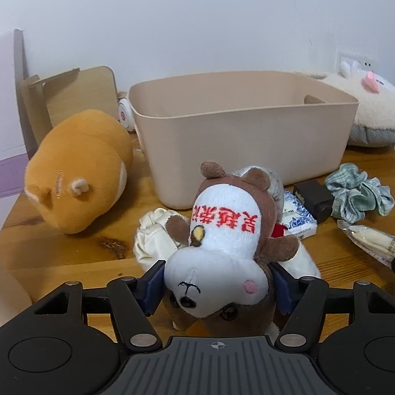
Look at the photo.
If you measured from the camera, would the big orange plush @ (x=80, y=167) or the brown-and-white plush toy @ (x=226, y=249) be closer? It looks like the brown-and-white plush toy is nearer.
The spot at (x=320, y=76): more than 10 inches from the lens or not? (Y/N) Y
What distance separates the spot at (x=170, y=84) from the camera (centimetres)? Somewhere near 37.7 centimetres.
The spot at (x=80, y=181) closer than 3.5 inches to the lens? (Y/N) N
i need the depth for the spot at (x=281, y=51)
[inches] That's 20.7 inches.
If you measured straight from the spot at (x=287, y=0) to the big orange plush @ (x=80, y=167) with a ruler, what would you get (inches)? ~23.0 inches
